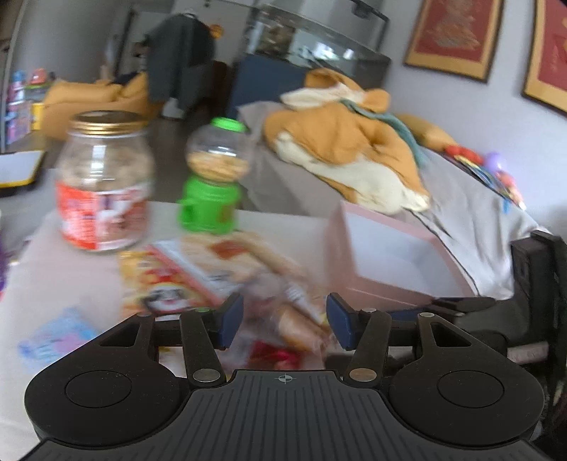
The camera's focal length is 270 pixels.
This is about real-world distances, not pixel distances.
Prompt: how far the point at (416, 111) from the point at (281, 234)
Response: About 57.0 inches.

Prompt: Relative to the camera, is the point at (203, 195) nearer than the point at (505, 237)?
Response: Yep.

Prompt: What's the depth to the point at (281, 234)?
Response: About 15.7 inches.

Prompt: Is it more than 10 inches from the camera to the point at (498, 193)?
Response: Yep.

